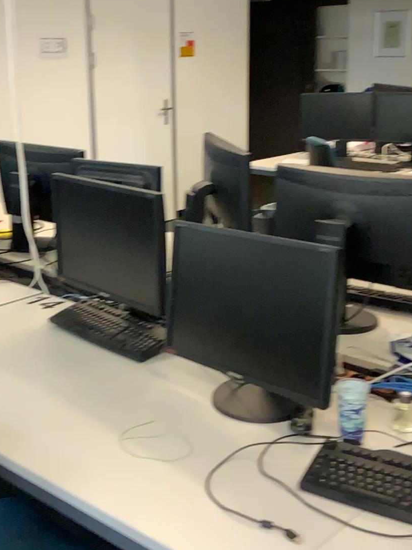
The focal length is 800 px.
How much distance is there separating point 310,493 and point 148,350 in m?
0.83

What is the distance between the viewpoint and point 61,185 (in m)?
2.47

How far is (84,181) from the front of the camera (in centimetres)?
241

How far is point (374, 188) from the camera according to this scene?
2.49 m

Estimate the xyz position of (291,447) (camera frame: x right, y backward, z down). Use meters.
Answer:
(0.19, -1.82, 0.39)

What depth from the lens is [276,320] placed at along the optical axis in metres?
1.88

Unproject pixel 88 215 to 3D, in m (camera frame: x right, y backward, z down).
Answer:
(-0.36, -2.42, -0.18)

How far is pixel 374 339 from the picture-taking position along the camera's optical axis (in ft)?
8.02

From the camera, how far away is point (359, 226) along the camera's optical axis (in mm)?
2476

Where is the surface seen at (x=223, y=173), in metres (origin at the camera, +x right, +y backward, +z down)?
(0.07, -2.95, -0.37)

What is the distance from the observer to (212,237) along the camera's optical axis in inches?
79.5

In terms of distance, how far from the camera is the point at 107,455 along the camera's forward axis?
1788mm

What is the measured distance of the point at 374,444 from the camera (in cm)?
179
